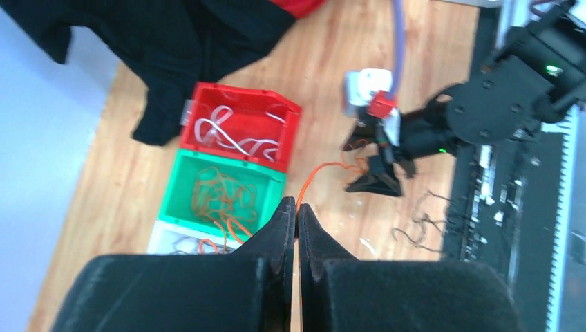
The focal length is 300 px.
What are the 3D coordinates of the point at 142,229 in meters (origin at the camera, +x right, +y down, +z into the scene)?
(-0.298, 0.115, 0.565)

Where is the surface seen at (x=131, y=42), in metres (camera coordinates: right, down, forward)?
(-0.267, -0.203, 0.474)

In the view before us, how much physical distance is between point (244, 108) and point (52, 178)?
1.276 feet

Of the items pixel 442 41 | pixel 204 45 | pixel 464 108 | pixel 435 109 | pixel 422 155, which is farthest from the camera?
pixel 204 45

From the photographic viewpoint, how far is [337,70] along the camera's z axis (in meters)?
0.556

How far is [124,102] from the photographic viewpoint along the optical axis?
24.62 inches

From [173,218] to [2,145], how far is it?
0.988 ft

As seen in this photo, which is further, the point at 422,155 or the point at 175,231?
the point at 175,231

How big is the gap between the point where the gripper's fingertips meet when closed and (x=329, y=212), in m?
0.370

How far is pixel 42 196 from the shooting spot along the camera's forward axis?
0.548m

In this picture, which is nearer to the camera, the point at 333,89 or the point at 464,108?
the point at 464,108

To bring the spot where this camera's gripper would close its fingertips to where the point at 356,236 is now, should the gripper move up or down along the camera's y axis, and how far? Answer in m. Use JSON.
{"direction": "down", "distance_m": 0.094}

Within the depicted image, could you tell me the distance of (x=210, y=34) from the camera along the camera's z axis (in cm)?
56.9

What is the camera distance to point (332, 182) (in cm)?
52.0

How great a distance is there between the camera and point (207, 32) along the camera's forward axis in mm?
564

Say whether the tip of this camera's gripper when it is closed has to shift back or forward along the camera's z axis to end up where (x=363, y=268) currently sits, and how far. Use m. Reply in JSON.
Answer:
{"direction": "back", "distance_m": 0.115}

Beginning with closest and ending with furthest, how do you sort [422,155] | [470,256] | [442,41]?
[422,155]
[470,256]
[442,41]

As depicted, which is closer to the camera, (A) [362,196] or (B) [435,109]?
(B) [435,109]

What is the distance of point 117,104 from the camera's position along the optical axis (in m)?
0.627

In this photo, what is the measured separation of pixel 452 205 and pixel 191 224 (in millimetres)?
417

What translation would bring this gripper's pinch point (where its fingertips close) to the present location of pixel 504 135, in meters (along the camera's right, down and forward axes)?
(0.162, -0.044, 0.082)

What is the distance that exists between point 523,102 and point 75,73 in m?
0.699

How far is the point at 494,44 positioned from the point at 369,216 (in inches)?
14.64

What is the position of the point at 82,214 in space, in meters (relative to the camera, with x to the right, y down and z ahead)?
(-0.433, 0.090, 0.593)

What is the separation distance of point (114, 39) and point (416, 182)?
531 mm

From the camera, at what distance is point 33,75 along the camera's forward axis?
1.632 feet

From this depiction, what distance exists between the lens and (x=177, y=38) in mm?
512
